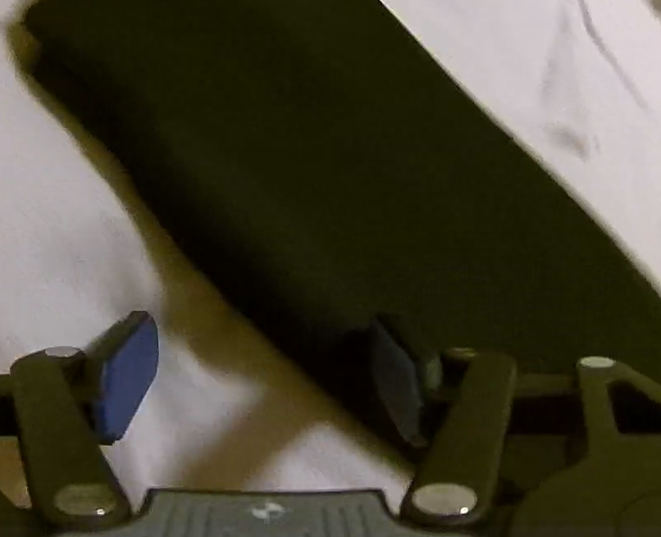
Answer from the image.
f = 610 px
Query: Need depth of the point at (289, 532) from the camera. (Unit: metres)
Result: 0.06 m
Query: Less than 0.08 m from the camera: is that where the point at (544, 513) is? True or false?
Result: true
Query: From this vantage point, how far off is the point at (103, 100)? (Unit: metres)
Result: 0.16 m
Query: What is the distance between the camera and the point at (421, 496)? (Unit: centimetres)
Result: 7 cm
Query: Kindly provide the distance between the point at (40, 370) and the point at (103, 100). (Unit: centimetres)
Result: 10 cm
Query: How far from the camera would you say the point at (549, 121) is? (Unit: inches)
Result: 16 in
